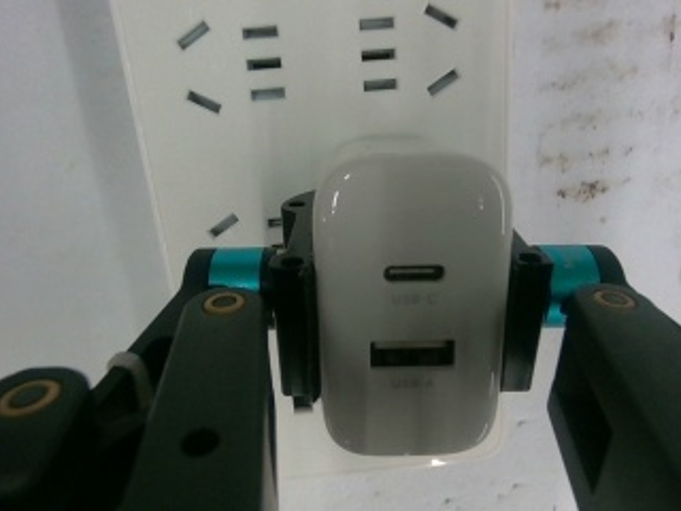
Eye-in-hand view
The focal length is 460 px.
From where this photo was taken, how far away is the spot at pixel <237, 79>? Its depth is about 10.2 cm.
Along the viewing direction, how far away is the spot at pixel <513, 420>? Close to 16.5 cm.
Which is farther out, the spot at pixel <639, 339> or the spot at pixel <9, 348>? The spot at pixel <9, 348>, I'd say.
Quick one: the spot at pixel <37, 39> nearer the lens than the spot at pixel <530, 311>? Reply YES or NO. NO
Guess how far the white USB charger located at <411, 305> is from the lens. It's 7.6 cm away.
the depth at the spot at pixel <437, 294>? 7.6 cm.
